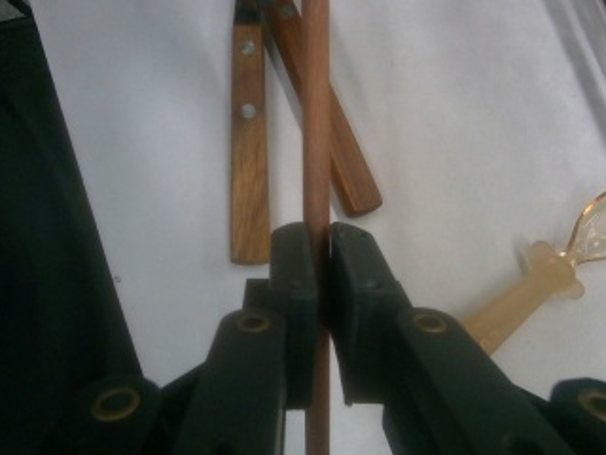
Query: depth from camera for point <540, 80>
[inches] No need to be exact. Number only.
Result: 7
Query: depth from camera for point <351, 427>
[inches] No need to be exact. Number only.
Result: 7
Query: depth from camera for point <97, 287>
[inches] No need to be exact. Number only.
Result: 8
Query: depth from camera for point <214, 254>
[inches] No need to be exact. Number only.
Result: 7
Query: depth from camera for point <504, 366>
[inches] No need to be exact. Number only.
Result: 7
